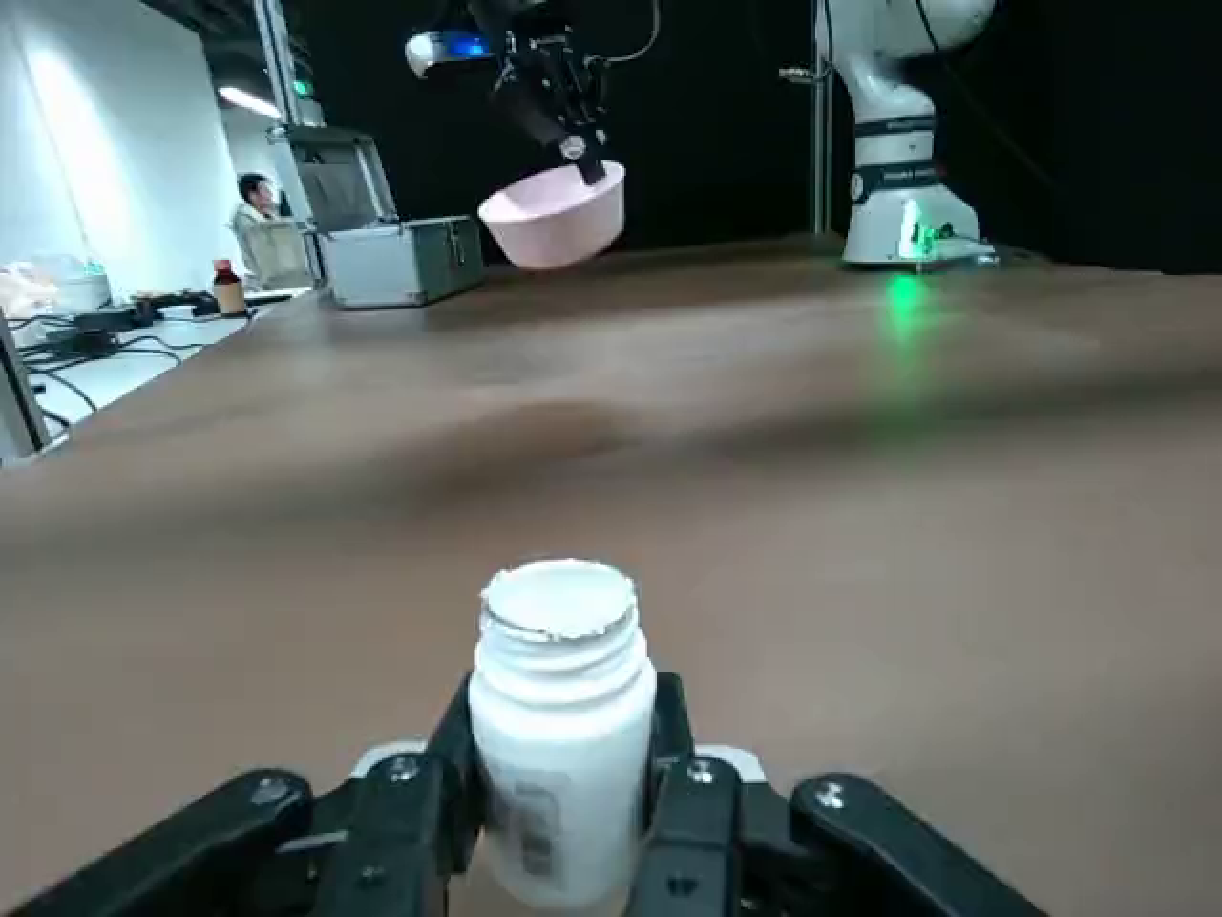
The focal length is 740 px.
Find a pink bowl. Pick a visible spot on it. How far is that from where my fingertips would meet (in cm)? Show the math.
Where the fingertips would meet: pixel (575, 709), depth: about 15.6 cm
Pink bowl: pixel (548, 220), depth: about 50.5 cm
Forward = object depth - fingertip depth = 50.5 - 15.6 = 34.9 cm
Right of the fingertips: about -3.6 cm
Down from the fingertips: about -22.0 cm
Distance = sqrt(forward^2 + right^2 + down^2) = sqrt(34.9^2 + (-3.6)^2 + (-22.0)^2) = 41.4 cm
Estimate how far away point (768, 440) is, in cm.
46.1
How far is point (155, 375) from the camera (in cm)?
84.1
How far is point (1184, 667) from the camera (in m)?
0.236
